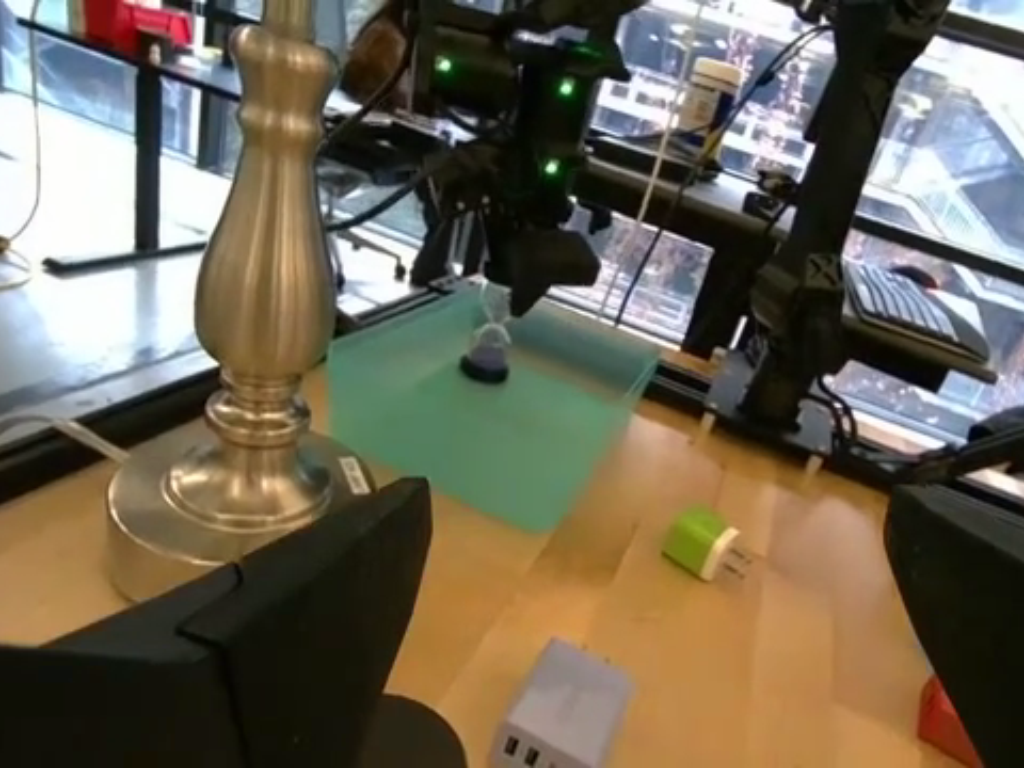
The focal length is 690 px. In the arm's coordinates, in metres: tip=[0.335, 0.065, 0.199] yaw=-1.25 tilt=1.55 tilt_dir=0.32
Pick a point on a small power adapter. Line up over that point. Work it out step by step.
Small power adapter: at (557, 728)
Where the gripper would land: below the picture
Gap right in the picture ≈ 0.029 m
Gap up in the picture ≈ 0.120 m
Picture right, in the arm's axes = (cos(yaw), sin(yaw)) = (cos(-1.25), sin(-1.25)) = (0.315, -0.949)
Picture up, in the arm's axes = (-sin(yaw), cos(yaw)) = (0.949, 0.315)
Move = gap right × picture right + gap up × picture up = 0.029 × (0.315, -0.949) + 0.120 × (0.949, 0.315) = (0.123, 0.010) m
Target = tip + move = (0.335, 0.065) + (0.123, 0.010) = (0.458, 0.075) m
Distance to move = √(0.123² + 0.010²) = 0.123 m
Lined up to begin with (within 0.02 m)? 0.123 ≥ 0.02, so no
